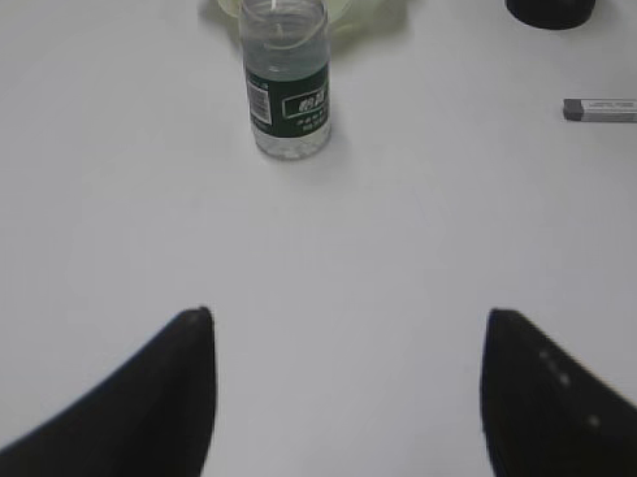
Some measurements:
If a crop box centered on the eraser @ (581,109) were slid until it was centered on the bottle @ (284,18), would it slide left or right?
left
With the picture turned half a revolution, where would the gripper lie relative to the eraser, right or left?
right
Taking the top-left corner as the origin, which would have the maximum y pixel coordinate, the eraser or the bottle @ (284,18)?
the eraser
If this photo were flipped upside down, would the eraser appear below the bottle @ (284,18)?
no
